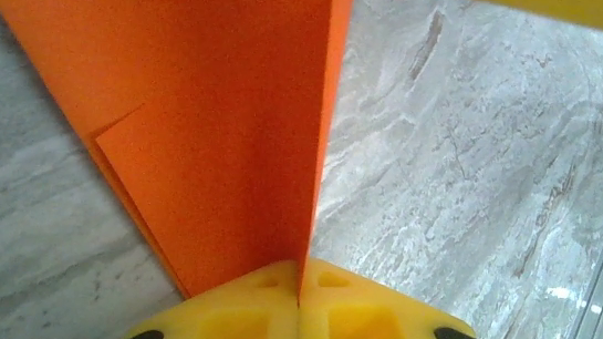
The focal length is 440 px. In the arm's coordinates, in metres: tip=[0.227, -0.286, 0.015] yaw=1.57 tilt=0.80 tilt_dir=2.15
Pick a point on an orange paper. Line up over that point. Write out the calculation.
Orange paper: at (207, 54)
Spot straight below the gripper: (284, 280)
Gap right in the picture ≈ -0.023 m
Gap up in the picture ≈ 0.047 m
Picture right, in the arm's axes = (cos(yaw), sin(yaw)) = (cos(1.57), sin(1.57)) = (0.001, 1.000)
Picture up, in the arm's axes = (-sin(yaw), cos(yaw)) = (-1.000, 0.001)
Move = gap right × picture right + gap up × picture up = -0.023 × (0.001, 1.000) + 0.047 × (-1.000, 0.001) = (-0.047, -0.023) m
Goal = tip + move = (0.227, -0.286) + (-0.047, -0.023) = (0.180, -0.309) m
Distance to move = √((-0.047)² + (-0.023)²) = 0.052 m
Lined up before the move (within 0.02 m)? 0.052 ≥ 0.02, so no
